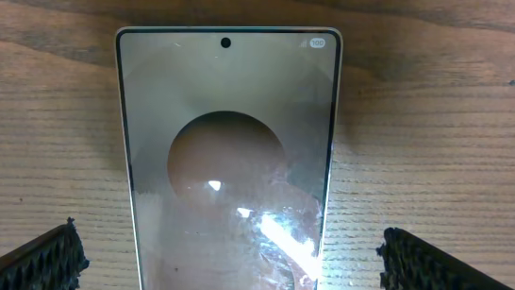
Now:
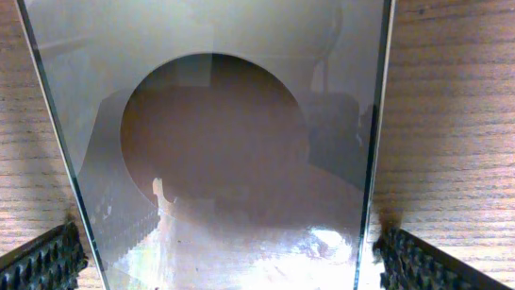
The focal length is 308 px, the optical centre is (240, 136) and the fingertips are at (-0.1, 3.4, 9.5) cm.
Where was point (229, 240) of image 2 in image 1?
[232, 233]
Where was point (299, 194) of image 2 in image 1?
[281, 203]
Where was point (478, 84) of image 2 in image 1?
[396, 139]
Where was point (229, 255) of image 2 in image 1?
[231, 245]
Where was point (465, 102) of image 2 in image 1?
[389, 150]
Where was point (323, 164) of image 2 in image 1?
[296, 184]
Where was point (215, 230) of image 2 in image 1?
[223, 226]
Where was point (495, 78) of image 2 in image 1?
[407, 136]
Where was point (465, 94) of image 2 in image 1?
[389, 145]
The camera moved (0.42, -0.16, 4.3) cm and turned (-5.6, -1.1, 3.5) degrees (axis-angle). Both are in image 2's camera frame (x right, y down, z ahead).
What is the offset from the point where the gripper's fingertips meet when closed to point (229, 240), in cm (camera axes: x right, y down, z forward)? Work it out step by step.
Same point in image 1: (232, 233)
Lens distortion: small
Without the rotation = (232, 233) rotated by (5.6, 1.1, -3.5) degrees = (243, 201)
Parallax in y = 201 - 240 = -39 px
Pixels from centre = 201 - 136 = 65 px
Depth = (focal length * move down - pixels from centre * move ahead) / parallax = (308 * (-0.16) - 65 * 4.3) / (-39) = (-49.28 - 279.5) / (-39) = -328.78 / (-39) = 8.4 cm
Right of the camera = (x - centre x) * depth / focal length = (229 - 240) * 8.4 / 308 = -0.3 cm
Down from the camera = (y - centre y) * depth / focal length = (240 - 136) * 8.4 / 308 = 2.8 cm
From the fingertips = (right, down, depth) - fingertips = (-0.3, 2.8, 8.4) - (-0.1, 3.4, 9.5) = (-0.2, -0.6, -1.1) cm
Between the fingers? yes
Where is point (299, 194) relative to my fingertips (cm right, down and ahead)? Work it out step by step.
Same point in image 1: (281, 203)
Lens distortion: small
Without the rotation = (281, 203) rotated by (5.6, 1.1, -3.5) degrees = (289, 169)
Parallax in y = 169 - 194 = -25 px
Pixels from centre = 169 - 136 = 33 px
Depth = (focal length * move down - pixels from centre * move ahead) / parallax = (308 * (-0.16) - 33 * 4.3) / (-25) = (-49.28 - 141.9) / (-25) = -191.18 / (-25) = 7.6 cm
Right of the camera = (x - centre x) * depth / focal length = (299 - 240) * 7.6 / 308 = 1.5 cm
Down from the camera = (y - centre y) * depth / focal length = (194 - 136) * 7.6 / 308 = 1.4 cm
From the fingertips = (right, down, depth) - fingertips = (1.5, 1.4, 7.6) - (-0.1, 3.4, 9.5) = (1.6, -2.0, -1.9) cm
Between the fingers? no
